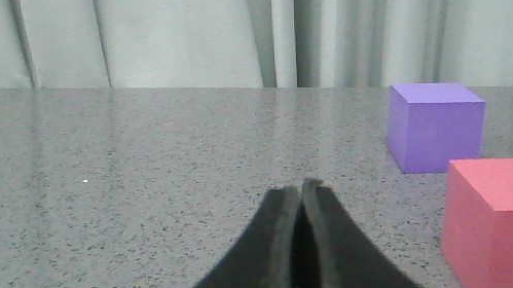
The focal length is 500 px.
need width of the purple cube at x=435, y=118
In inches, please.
3.2 in
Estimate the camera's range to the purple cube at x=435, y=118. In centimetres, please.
39.3 cm
